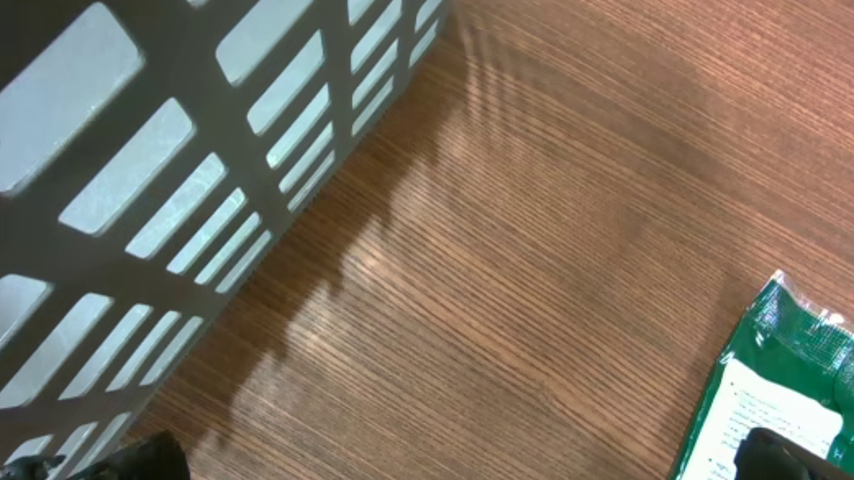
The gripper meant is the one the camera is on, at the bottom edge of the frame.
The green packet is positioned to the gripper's right.
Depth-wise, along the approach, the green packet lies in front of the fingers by 0.118 m.
